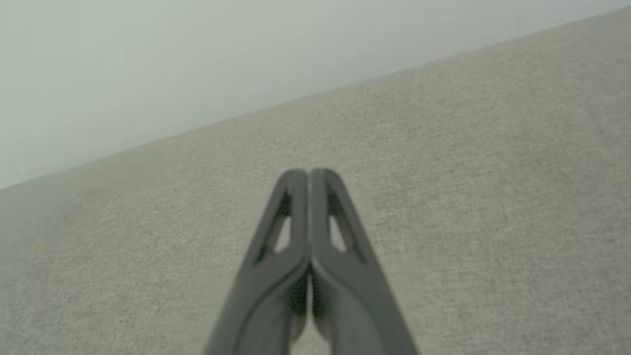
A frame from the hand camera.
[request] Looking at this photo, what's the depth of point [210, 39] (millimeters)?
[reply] 685mm
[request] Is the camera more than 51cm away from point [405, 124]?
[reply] no
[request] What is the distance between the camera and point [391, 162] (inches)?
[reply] 14in
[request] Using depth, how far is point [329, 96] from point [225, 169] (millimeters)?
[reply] 128mm
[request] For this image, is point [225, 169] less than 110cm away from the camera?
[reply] yes
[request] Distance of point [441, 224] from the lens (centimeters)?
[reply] 30cm
